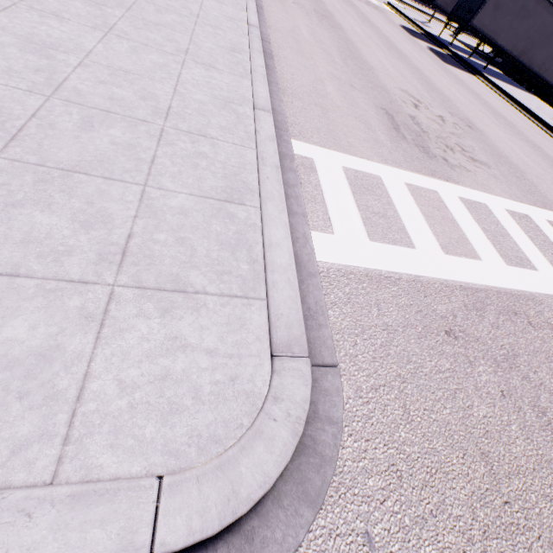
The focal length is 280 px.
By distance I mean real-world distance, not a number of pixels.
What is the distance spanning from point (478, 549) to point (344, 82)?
991cm

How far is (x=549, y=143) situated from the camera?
12531 mm

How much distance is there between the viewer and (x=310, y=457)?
6.79ft

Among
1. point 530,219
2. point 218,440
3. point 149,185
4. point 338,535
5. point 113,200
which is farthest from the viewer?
point 530,219

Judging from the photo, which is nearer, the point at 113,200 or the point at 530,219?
the point at 113,200

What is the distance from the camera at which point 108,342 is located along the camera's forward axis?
75.6 inches

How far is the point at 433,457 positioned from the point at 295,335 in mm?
1627

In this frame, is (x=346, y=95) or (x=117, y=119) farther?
(x=346, y=95)

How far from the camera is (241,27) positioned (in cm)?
728

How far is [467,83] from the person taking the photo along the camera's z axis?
15.3 meters

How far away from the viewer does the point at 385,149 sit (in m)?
6.19

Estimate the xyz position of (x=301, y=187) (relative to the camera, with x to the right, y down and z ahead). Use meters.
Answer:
(0.37, -1.35, 4.16)

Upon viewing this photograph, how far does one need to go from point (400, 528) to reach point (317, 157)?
16.3ft

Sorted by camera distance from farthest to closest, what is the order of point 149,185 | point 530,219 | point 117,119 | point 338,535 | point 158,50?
point 530,219 → point 158,50 → point 117,119 → point 149,185 → point 338,535

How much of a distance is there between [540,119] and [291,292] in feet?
65.1

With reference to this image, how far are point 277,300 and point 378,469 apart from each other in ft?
5.24

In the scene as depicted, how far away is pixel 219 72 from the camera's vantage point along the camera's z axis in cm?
517

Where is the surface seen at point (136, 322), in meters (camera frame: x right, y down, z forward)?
(-1.04, 0.34, 2.05)

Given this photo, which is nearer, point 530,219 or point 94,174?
point 94,174

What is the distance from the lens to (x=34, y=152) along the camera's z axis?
2.69m

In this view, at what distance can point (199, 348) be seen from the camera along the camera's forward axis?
82.2 inches

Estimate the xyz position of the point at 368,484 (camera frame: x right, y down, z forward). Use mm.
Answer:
(716, 1616, 2150)

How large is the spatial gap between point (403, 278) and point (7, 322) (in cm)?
398
